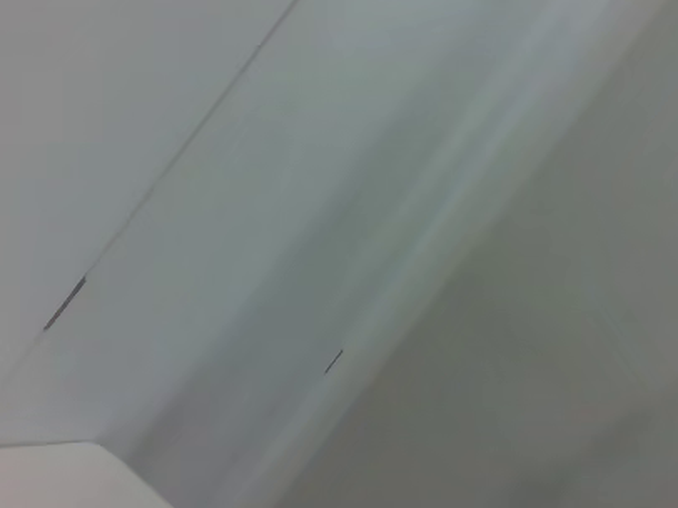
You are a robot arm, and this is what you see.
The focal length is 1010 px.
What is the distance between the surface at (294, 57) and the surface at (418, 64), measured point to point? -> It's about 23.2 cm.
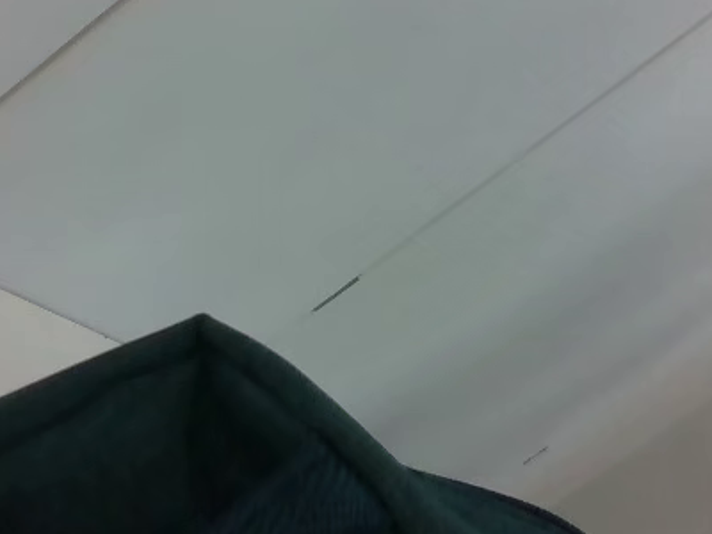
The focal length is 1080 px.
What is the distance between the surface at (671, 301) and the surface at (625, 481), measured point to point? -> It's about 63.4 cm.
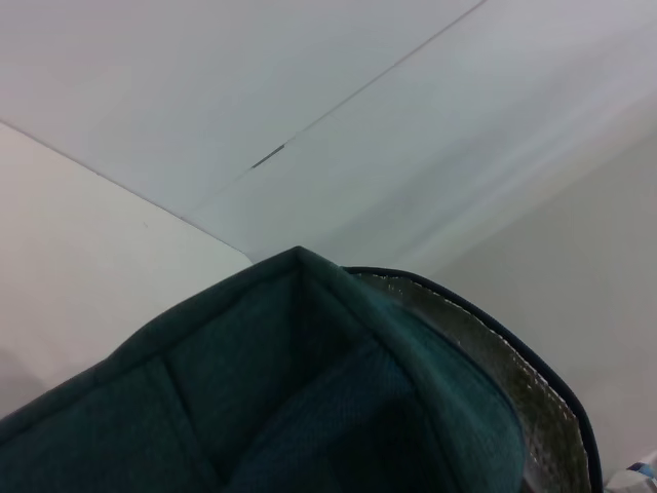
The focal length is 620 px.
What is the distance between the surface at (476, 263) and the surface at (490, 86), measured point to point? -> It's about 94.4 cm.
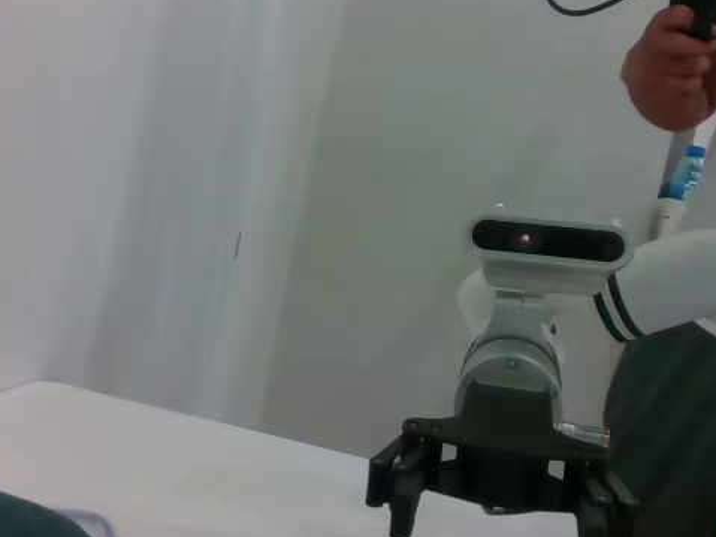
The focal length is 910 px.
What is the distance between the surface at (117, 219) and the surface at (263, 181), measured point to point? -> It's about 50.9 cm.
